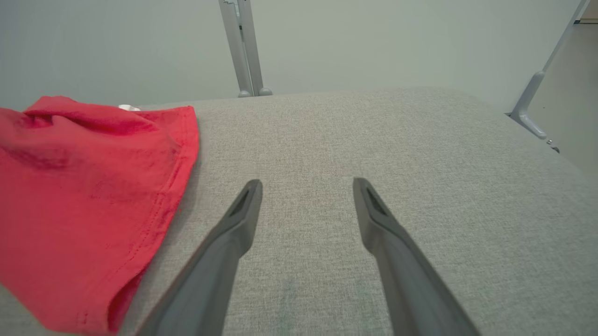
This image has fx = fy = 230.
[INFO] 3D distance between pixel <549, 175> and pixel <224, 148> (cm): 35
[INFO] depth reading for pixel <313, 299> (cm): 15
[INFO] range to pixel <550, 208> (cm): 20
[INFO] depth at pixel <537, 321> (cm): 14
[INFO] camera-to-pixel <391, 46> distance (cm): 63
